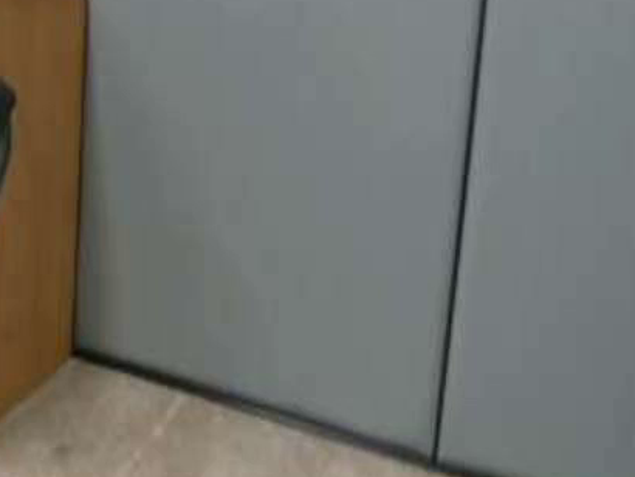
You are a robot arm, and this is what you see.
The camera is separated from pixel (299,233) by 104.1 cm.
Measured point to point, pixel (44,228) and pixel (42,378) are 17.4 cm apart.
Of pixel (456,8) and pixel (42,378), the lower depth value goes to pixel (456,8).
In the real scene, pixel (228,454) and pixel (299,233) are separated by 24.1 cm, point to point.
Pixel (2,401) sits 100.9 cm from the camera.
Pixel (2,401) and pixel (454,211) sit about 63.0 cm from each other.
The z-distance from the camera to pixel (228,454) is 102.5 cm.
